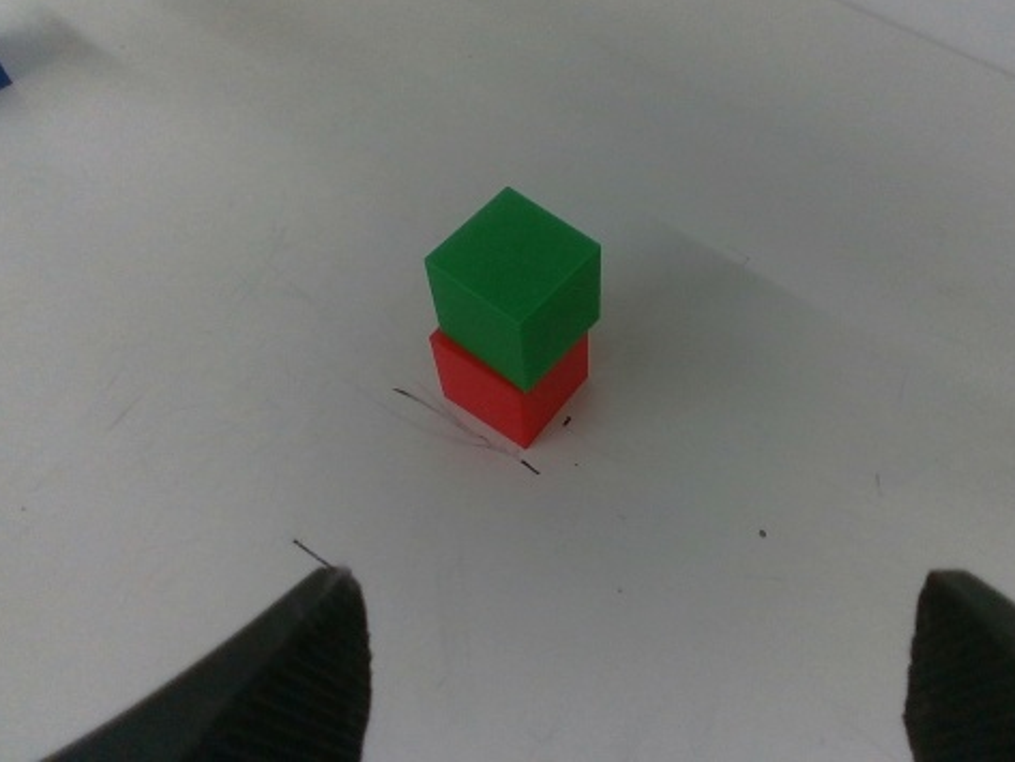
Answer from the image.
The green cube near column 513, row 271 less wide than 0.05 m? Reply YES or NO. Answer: NO
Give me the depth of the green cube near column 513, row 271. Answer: 0.371 m
